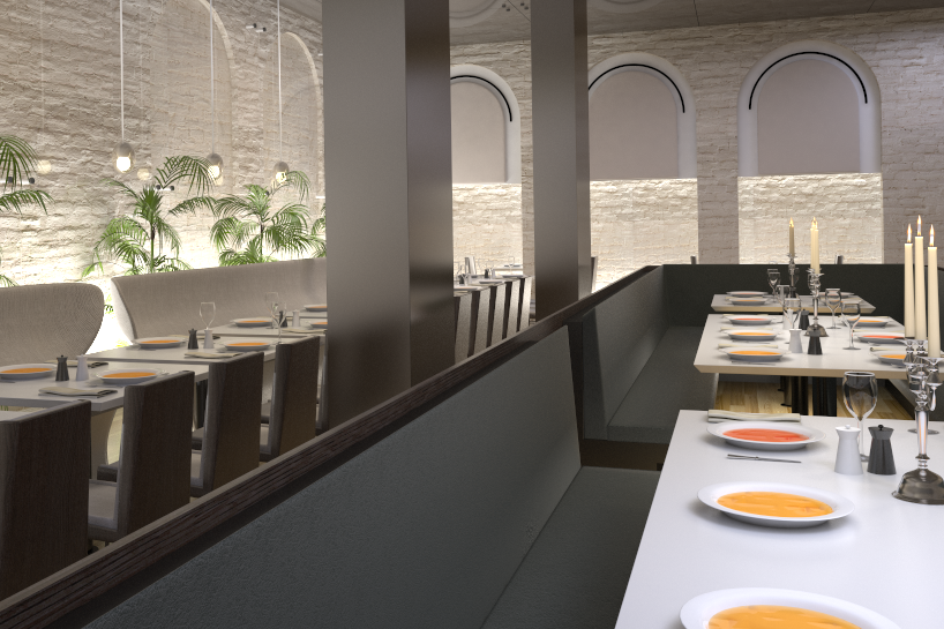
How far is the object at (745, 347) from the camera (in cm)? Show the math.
Edges: (717, 346), (780, 347)
Actual span ≈ 31.2 cm
Span in the image = √((780 − 717)² + (347 − 346)²) = 63 px
Focal length ≈ 1020 px
Depth = focal length × actual span ÷ span in the image = 1020 × 31.2 ÷ 63 = 505.1 cm
